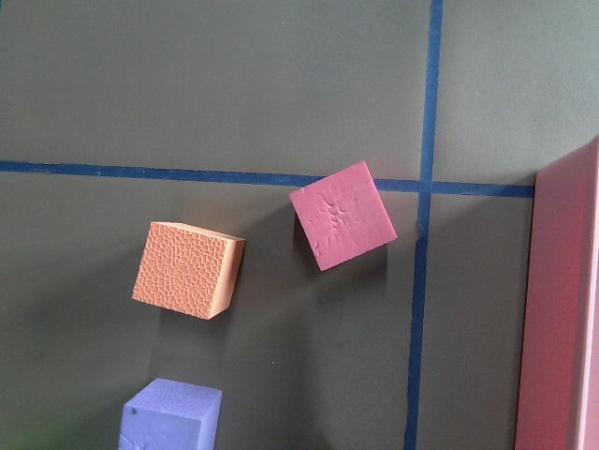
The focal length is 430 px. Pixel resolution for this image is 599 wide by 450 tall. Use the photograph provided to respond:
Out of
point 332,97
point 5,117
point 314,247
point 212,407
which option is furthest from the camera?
point 5,117

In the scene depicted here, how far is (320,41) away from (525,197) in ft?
0.710

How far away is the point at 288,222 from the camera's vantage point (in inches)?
14.64

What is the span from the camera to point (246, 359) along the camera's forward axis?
37.2cm

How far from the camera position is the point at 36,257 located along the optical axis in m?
0.390

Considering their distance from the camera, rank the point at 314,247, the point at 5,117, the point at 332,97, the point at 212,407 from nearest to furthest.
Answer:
1. the point at 314,247
2. the point at 212,407
3. the point at 332,97
4. the point at 5,117

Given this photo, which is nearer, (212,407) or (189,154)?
(212,407)

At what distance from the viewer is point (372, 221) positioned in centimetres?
30.9

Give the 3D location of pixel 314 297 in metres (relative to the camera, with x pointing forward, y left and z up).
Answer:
(0.369, -0.011, -0.063)

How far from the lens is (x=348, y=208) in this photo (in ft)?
1.018

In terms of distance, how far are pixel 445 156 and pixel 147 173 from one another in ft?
0.848

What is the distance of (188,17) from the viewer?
1.258 ft

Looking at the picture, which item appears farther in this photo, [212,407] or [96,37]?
[96,37]

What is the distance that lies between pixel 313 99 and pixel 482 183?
0.521ft

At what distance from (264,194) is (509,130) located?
21.1cm

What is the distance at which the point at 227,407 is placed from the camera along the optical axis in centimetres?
37.3

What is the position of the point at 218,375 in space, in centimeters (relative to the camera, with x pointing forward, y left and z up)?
(37.4, 7.1, -13.1)

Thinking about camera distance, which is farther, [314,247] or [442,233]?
[442,233]

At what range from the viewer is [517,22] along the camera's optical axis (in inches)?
14.16

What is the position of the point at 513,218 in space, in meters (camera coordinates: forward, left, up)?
(0.357, -0.175, 0.004)

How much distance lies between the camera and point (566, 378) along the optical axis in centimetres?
27.3

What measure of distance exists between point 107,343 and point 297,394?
173mm
